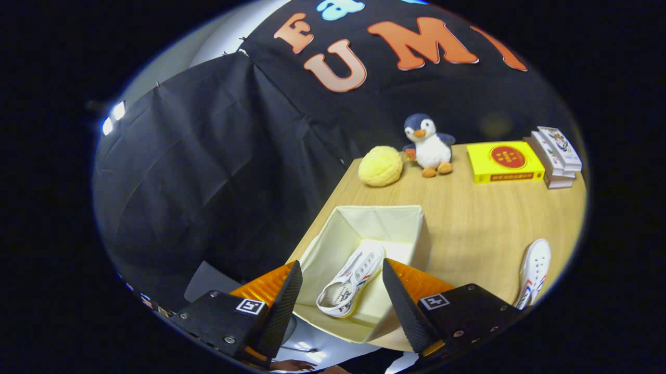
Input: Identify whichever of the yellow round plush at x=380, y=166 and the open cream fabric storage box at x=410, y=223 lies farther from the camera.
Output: The yellow round plush.
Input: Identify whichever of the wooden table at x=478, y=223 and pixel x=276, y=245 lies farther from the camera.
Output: Pixel x=276, y=245.
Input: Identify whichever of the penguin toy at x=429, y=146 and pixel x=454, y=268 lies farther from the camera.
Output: The penguin toy at x=429, y=146.
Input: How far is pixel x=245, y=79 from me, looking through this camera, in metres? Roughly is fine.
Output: 0.72 metres.
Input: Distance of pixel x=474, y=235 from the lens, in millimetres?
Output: 291 millimetres.
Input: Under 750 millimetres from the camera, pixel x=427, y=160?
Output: Yes.
